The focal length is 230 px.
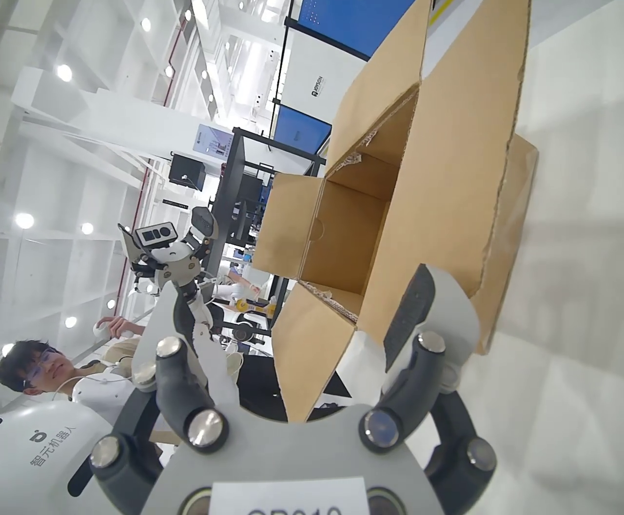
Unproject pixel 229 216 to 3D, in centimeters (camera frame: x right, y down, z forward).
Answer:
(-36.0, -17.7, 110.3)

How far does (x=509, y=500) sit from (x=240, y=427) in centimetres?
29.7

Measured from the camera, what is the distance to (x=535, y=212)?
23.4 cm

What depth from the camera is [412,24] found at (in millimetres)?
240

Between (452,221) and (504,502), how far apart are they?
0.870 feet

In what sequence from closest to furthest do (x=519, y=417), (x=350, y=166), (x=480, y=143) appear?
(x=480, y=143), (x=519, y=417), (x=350, y=166)

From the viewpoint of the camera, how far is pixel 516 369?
0.22m

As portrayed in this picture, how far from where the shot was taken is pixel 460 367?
74 millimetres

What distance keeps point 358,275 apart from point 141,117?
4.40m

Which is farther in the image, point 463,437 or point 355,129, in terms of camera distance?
point 355,129

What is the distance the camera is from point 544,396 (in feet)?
0.62

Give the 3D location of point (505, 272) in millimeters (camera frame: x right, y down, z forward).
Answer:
(217, 19, 248)

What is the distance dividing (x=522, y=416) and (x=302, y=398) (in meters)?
0.21

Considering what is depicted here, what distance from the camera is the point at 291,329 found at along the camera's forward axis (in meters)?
0.37

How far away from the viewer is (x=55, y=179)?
3.25 m

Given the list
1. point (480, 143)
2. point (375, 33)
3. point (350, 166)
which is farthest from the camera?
point (375, 33)

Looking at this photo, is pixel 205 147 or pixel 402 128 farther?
pixel 205 147

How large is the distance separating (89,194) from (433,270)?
5478 millimetres

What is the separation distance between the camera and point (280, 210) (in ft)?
1.82

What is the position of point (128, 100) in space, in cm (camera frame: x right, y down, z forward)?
(-263.2, -231.4, 331.5)

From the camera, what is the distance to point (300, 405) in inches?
9.39

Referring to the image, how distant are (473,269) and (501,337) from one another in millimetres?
184

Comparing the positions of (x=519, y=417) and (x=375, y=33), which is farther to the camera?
(x=375, y=33)
